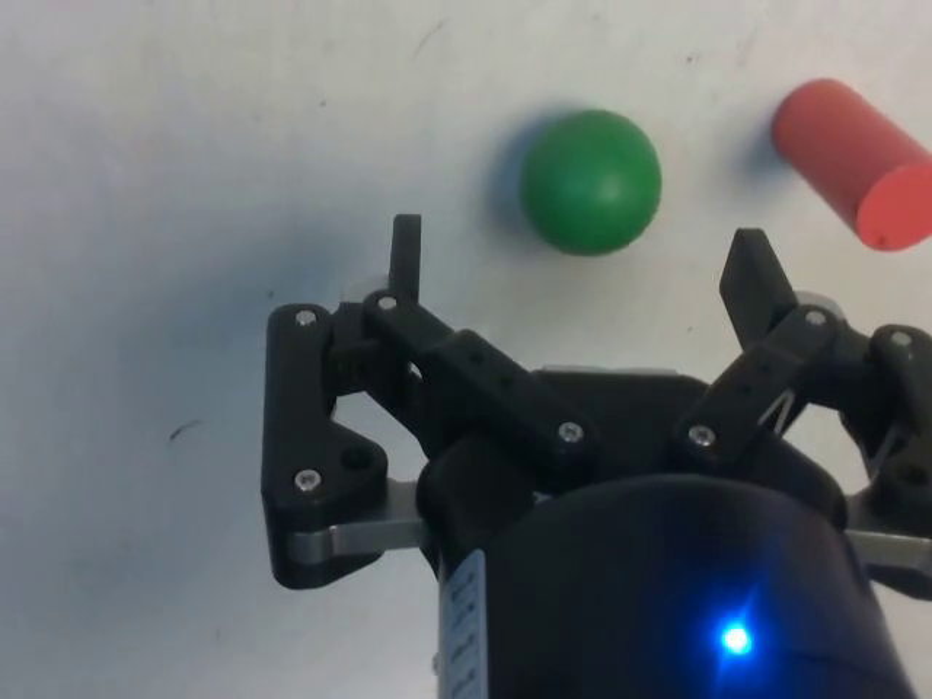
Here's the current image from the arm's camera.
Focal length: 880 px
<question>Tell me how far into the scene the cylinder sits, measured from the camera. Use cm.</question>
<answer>25.5</answer>
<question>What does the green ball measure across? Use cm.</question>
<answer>4.3</answer>
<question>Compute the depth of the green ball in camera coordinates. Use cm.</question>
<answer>25.8</answer>
